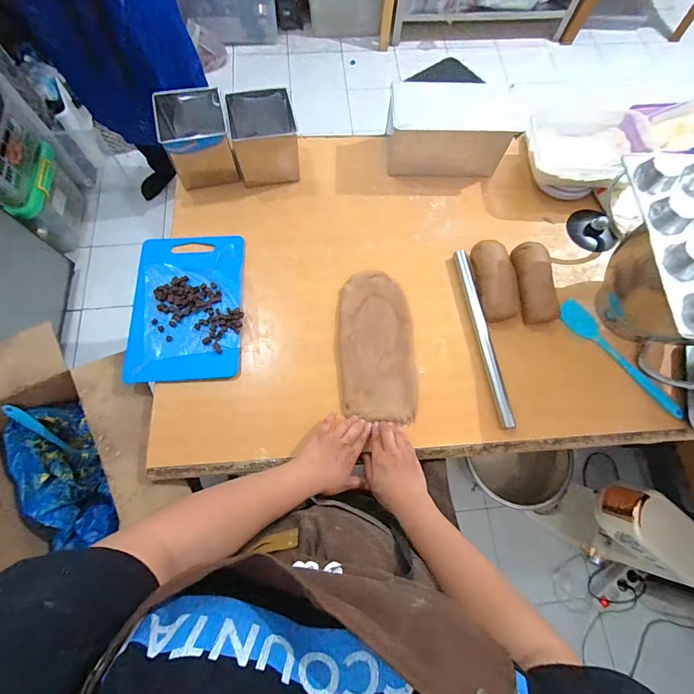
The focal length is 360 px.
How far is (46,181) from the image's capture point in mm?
1305

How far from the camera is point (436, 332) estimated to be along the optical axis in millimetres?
675

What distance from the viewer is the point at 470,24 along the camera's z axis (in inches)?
72.19

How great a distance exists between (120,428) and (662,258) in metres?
0.863

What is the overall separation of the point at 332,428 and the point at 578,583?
1.127 metres

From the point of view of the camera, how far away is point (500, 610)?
34.6 centimetres

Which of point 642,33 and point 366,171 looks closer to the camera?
point 366,171

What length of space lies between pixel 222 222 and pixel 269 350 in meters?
0.302

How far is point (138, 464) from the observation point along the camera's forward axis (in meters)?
0.598

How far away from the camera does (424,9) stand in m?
1.792

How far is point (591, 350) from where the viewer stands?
64.6cm

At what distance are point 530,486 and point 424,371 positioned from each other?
0.721 m

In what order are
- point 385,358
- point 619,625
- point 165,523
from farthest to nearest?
point 619,625 > point 385,358 > point 165,523

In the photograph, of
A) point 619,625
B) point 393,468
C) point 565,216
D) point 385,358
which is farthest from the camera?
point 619,625

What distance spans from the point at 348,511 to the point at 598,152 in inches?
31.44

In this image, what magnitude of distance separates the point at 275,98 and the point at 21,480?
0.866 m

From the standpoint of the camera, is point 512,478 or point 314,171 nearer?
point 314,171

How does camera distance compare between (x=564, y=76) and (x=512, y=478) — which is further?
(x=564, y=76)

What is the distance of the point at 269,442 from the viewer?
61.0 centimetres

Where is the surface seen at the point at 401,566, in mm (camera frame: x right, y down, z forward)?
(56, 228, 371)

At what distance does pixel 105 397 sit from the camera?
61.8 centimetres

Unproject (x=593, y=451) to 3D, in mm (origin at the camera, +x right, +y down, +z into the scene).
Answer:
(853, 362, 1236)

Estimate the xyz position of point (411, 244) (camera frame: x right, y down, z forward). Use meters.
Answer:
(0.133, -0.209, 0.732)
